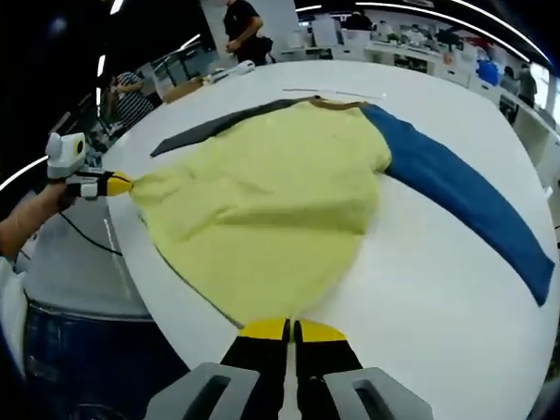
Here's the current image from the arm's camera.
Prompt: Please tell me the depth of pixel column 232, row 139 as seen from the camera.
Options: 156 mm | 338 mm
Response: 338 mm

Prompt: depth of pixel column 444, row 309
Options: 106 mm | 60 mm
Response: 106 mm

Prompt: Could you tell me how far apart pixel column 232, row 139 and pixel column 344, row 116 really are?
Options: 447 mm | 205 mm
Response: 205 mm

